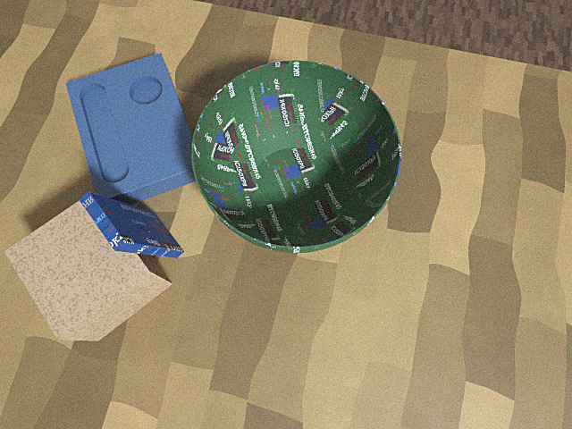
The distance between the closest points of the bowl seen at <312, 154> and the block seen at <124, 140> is 18 millimeters.
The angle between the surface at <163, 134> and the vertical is 90°.
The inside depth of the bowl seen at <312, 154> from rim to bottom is 70 millimeters.
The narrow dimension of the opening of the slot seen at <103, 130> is 23 millimeters.
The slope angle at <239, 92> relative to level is 82°.
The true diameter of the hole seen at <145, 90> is 29 millimeters.
